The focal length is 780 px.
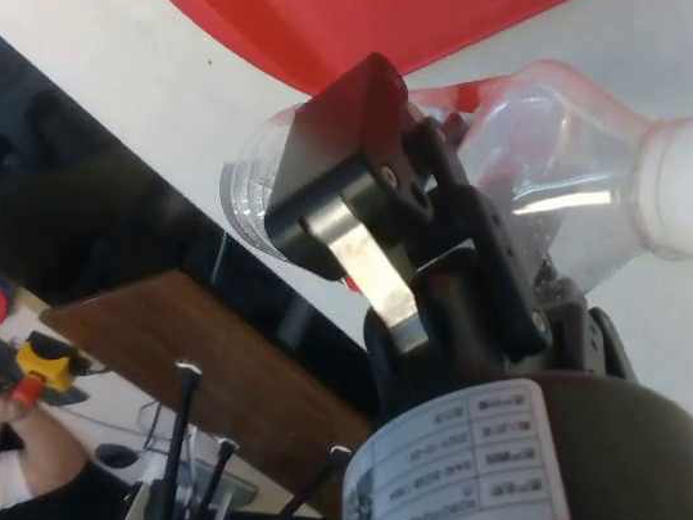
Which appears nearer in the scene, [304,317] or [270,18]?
[270,18]

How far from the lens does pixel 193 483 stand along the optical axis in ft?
4.96

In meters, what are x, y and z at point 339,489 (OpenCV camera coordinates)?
(-0.012, 0.387, 1.314)

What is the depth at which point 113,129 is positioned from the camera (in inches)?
25.78

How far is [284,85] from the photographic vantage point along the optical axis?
54.3 cm

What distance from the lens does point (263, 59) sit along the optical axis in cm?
49.4

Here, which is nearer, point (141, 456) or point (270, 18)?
point (270, 18)

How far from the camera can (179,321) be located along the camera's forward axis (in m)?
1.00

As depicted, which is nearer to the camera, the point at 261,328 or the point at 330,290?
the point at 330,290

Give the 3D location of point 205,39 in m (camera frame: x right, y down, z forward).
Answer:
(-0.095, -0.149, 0.536)

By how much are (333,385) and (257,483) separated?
626 millimetres

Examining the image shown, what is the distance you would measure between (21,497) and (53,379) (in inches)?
26.02

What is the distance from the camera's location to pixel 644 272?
0.56m

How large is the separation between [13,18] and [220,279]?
393 millimetres

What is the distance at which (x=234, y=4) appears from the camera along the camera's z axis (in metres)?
0.48

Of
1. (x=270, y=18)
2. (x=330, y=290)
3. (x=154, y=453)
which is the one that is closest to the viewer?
(x=270, y=18)

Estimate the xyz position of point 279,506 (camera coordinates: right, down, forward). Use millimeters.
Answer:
(-140, 512, 1624)

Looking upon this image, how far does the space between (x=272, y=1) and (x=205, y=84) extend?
0.356ft

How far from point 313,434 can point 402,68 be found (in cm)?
78.7

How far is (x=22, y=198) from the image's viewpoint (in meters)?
1.19

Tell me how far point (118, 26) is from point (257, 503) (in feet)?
4.32

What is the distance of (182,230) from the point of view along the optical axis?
93.3 cm

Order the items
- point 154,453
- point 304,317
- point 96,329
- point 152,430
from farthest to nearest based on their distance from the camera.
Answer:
point 154,453, point 152,430, point 96,329, point 304,317
